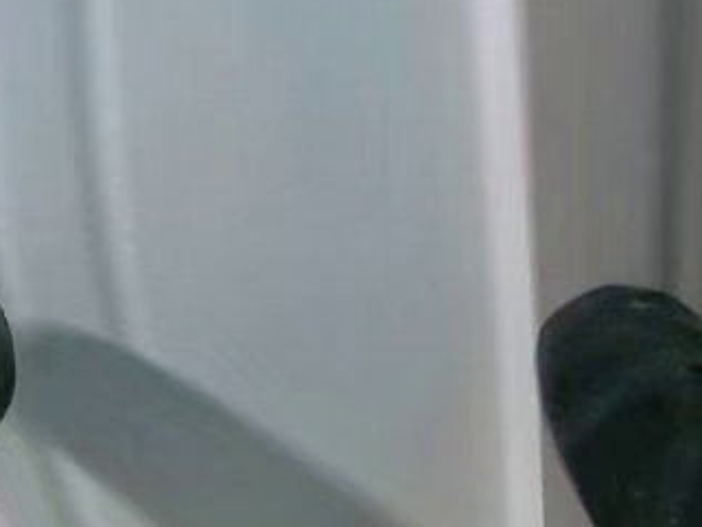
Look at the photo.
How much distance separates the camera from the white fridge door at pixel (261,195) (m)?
Its depth is about 0.106 m.
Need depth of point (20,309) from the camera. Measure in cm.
It's roughly 10.2 cm from the lens.
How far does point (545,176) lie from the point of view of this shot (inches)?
Roughly 4.6 in from the viewpoint.
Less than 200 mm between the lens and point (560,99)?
yes
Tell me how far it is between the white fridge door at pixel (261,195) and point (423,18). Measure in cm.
About 2.7 cm apart.
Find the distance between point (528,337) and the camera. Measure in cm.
Around 11.9 cm.
